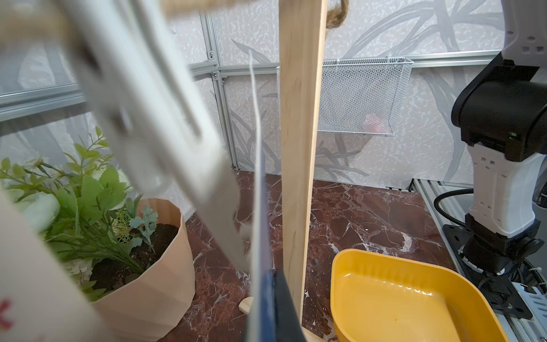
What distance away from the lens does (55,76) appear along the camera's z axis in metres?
0.33

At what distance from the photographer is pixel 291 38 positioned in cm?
12.1

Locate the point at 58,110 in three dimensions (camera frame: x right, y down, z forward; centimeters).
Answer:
(-37.6, -9.8, 33.5)

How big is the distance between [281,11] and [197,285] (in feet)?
1.61

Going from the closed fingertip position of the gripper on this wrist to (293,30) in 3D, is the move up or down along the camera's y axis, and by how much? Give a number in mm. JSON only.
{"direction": "up", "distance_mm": 131}

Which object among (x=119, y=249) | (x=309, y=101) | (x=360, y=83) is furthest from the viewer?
(x=360, y=83)

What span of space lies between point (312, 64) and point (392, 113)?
585 millimetres

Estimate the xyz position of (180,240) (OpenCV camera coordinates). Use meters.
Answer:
(-0.156, 0.112, 0.324)

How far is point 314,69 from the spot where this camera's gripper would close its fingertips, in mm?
116

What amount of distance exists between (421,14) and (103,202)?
78.1cm

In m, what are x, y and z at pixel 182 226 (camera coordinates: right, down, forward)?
(-0.160, 0.094, 0.341)

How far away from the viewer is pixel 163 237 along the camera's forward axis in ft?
1.28

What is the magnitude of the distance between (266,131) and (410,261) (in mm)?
602

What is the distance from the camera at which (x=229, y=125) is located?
0.81 meters

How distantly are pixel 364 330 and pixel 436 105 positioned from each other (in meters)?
0.60

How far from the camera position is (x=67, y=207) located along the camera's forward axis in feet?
0.71

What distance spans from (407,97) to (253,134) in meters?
0.55

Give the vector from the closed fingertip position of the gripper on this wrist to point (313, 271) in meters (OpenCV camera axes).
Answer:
(0.095, 0.170, 0.349)

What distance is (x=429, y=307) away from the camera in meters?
0.37

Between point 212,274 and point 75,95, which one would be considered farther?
point 212,274

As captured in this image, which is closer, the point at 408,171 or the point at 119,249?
the point at 119,249

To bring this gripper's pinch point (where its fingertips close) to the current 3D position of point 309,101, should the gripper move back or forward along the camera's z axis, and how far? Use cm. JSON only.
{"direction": "forward", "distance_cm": 3.7}

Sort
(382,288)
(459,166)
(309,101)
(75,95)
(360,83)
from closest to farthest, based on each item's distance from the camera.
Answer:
(309,101)
(75,95)
(382,288)
(360,83)
(459,166)

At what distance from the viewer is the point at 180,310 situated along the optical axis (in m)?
0.36

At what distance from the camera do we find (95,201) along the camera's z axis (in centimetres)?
24.7

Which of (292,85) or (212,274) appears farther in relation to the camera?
(212,274)

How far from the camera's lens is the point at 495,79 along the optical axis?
0.795ft
